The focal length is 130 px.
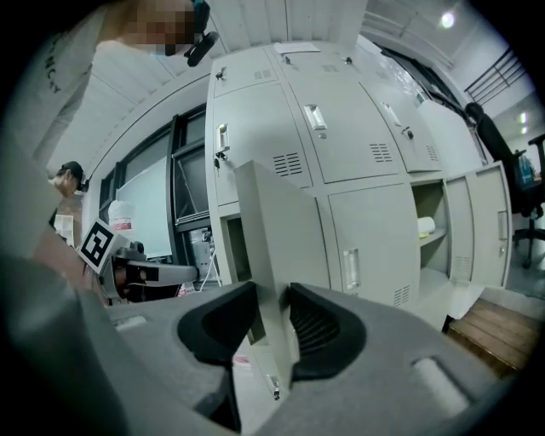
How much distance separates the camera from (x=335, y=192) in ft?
1.011

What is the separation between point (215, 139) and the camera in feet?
1.169

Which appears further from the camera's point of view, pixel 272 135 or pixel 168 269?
pixel 272 135

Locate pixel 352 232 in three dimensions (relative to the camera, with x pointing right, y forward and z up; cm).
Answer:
(20.1, 29.8, -3.3)

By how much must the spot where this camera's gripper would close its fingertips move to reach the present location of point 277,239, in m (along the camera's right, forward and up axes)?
(0.010, 0.006, 0.035)

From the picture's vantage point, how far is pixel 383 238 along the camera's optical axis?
0.286 metres

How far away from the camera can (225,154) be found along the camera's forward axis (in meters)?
0.349

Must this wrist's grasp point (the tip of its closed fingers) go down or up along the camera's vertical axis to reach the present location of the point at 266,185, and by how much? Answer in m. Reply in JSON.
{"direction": "up", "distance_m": 0.083}

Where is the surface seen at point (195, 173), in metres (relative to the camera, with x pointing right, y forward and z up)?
(-0.891, 1.298, 0.525)

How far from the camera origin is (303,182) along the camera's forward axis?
1.046 ft

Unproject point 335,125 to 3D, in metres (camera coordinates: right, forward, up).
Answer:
(0.185, 0.315, 0.281)

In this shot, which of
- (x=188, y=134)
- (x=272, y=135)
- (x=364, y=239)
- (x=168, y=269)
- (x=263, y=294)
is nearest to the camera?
(x=263, y=294)

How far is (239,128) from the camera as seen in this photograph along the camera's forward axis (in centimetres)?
34.9

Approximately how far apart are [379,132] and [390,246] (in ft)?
1.169

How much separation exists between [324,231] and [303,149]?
0.743ft

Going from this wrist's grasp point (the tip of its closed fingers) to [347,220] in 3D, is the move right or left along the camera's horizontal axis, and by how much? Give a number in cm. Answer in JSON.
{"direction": "right", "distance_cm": 19.6}

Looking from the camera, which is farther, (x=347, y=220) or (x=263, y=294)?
(x=347, y=220)

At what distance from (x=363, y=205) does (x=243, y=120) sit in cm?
43.9

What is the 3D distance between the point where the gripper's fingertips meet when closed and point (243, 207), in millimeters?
66

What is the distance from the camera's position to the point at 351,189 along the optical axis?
30.3cm

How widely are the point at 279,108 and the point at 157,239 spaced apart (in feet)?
5.825

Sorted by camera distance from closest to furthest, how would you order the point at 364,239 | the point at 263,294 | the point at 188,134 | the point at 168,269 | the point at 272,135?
the point at 263,294, the point at 168,269, the point at 364,239, the point at 272,135, the point at 188,134

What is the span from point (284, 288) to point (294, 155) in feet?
1.060

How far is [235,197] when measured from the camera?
1.107ft

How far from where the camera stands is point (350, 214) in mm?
301

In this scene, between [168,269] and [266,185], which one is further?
[168,269]

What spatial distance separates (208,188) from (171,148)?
4.997 ft
